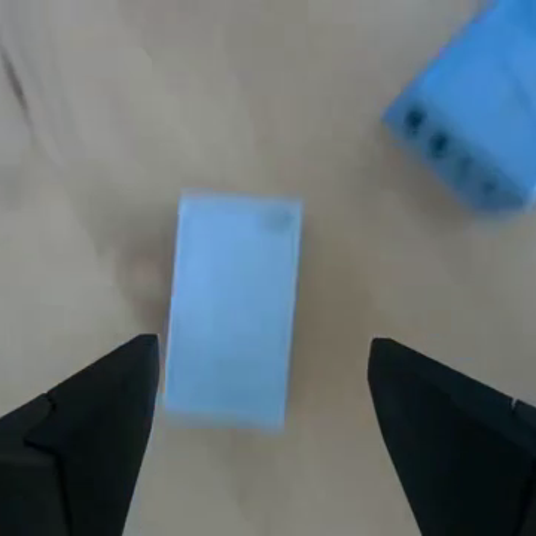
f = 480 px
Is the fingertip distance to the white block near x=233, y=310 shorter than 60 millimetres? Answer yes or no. Yes.
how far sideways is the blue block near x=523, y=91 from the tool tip Right: 6.5 centimetres.
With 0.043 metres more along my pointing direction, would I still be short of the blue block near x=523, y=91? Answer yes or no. No.
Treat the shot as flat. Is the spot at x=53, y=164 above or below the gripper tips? Above.
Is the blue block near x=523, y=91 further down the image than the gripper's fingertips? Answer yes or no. No.
